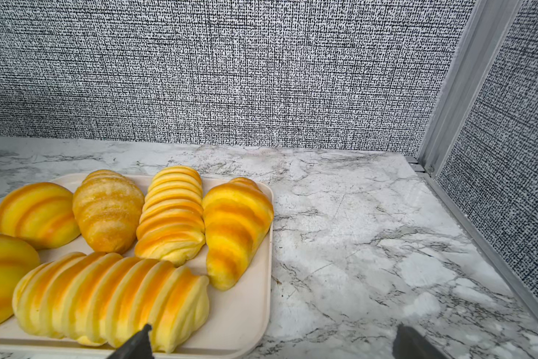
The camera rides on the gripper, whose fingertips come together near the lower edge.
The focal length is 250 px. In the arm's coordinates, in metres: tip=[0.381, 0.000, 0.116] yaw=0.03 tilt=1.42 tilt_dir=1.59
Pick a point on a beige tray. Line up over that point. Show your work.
Beige tray: pixel (229, 335)
Going straight down, the gripper lands: below the image
Error right in the image: about -0.034 m
Error up in the image: about 0.059 m
Image right, in the arm's axes = (cos(yaw), sin(yaw)) = (cos(0.03), sin(0.03)) = (1.000, 0.030)
Image up, in the arm's axes = (-sin(yaw), cos(yaw)) = (-0.030, 1.000)
Move = error right * image right + error up * image up = -0.034 * (1.000, 0.030) + 0.059 * (-0.030, 1.000) = (-0.036, 0.058) m
Goal = tip + move = (0.381, 0.000) + (-0.036, 0.058) = (0.345, 0.058) m
Length of the move = sqrt((-0.036)^2 + 0.058^2) = 0.068 m
Lined up already (within 0.02 m)? 0.068 >= 0.02, so no
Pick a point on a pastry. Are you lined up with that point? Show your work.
Pastry: pixel (170, 229)
Going straight down, the gripper lands: below the image
Error right in the image: about -0.098 m
Error up in the image: about 0.133 m
Image right, in the arm's axes = (cos(yaw), sin(yaw)) = (cos(0.03), sin(0.03)) = (1.000, 0.030)
Image up, in the arm's axes = (-sin(yaw), cos(yaw)) = (-0.030, 1.000)
Move = error right * image right + error up * image up = -0.098 * (1.000, 0.030) + 0.133 * (-0.030, 1.000) = (-0.102, 0.130) m
Goal = tip + move = (0.381, 0.000) + (-0.102, 0.130) = (0.279, 0.130) m
Length of the move = sqrt((-0.102)^2 + 0.130^2) = 0.165 m
Lined up (within 0.02 m)? 0.165 >= 0.02, so no
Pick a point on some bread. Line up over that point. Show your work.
Bread: pixel (239, 214)
Going straight down, the gripper lands: below the image
Error right in the image: about -0.035 m
Error up in the image: about 0.150 m
Image right, in the arm's axes = (cos(yaw), sin(yaw)) = (cos(0.03), sin(0.03)) = (1.000, 0.030)
Image up, in the arm's axes = (-sin(yaw), cos(yaw)) = (-0.030, 1.000)
Move = error right * image right + error up * image up = -0.035 * (1.000, 0.030) + 0.150 * (-0.030, 1.000) = (-0.040, 0.149) m
Goal = tip + move = (0.381, 0.000) + (-0.040, 0.149) = (0.341, 0.149) m
Length of the move = sqrt((-0.040)^2 + 0.149^2) = 0.154 m
Lined up already (within 0.02 m)? 0.154 >= 0.02, so no
